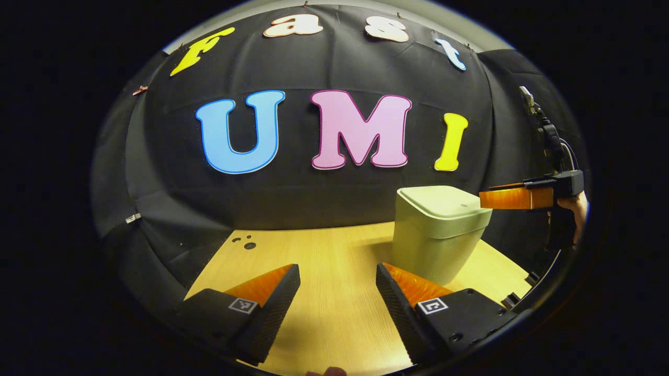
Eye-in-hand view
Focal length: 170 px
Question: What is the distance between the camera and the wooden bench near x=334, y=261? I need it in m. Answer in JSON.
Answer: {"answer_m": 0.510}

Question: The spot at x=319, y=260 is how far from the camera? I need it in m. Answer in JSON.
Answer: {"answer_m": 0.512}

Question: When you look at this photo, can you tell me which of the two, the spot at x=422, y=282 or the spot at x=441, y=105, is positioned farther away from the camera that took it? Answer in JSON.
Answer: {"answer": "spot at x=441, y=105"}

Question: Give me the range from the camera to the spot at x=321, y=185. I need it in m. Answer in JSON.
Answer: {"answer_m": 0.586}

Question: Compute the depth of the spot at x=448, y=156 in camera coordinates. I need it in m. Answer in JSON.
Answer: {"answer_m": 0.574}

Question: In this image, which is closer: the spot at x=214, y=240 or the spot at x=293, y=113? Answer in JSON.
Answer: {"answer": "spot at x=293, y=113"}

